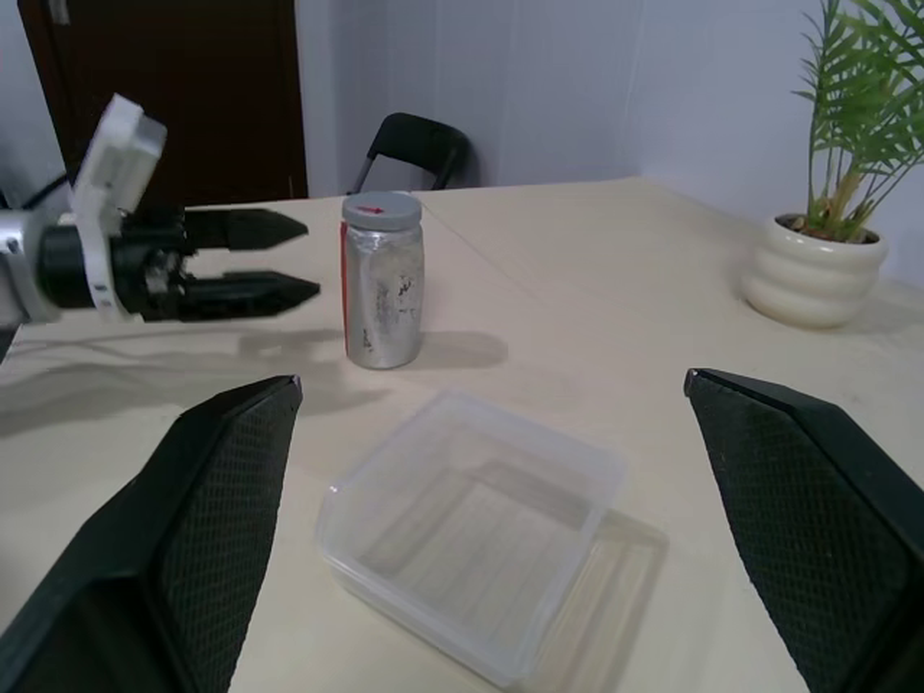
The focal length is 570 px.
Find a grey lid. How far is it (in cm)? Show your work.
Pixel: (367, 210)
Edge pixels: (342, 211), (420, 211)
Span in the image = 420 - 342 = 78 px
Actual span: about 4.8 cm
Depth = focal length * actual span / span in the image = 570 * 4.8 / 78 = 35.1 cm
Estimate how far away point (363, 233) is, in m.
0.349
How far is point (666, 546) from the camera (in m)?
0.283
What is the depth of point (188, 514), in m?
0.061
